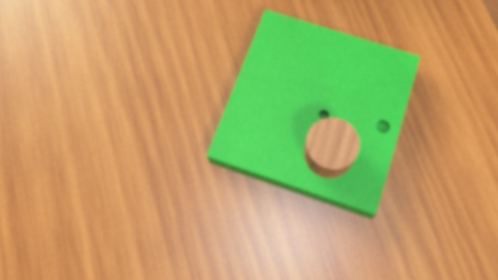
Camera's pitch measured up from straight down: 17°
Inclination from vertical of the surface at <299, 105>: 90°
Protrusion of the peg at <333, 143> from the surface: 2.9 centimetres
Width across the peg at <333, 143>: 3.7 centimetres
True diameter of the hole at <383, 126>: 1.1 centimetres
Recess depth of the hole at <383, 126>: 0.6 centimetres
